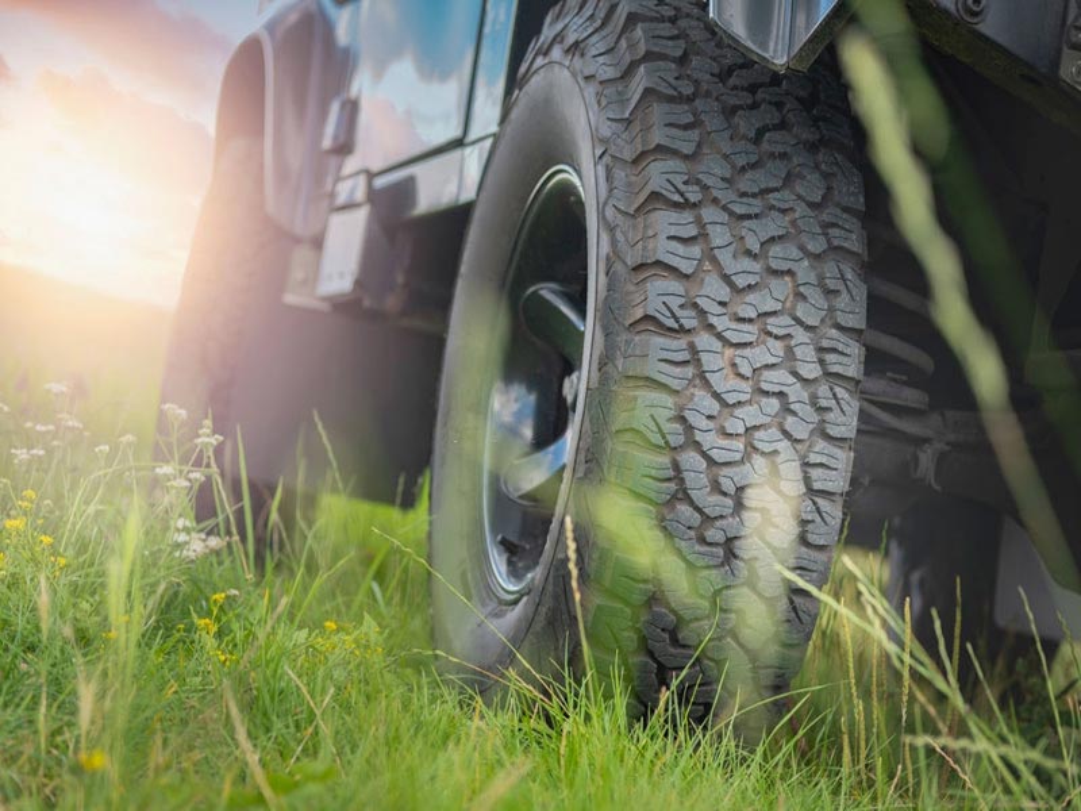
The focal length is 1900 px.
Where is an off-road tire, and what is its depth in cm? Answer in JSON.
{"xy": [226, 306], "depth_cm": 277.7}
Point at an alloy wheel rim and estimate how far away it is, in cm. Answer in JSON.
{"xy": [534, 385], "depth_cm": 215.9}
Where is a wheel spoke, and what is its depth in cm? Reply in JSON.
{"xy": [556, 321], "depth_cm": 206.1}
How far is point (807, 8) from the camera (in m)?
1.592
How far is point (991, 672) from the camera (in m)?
2.387
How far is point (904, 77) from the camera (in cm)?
170.7
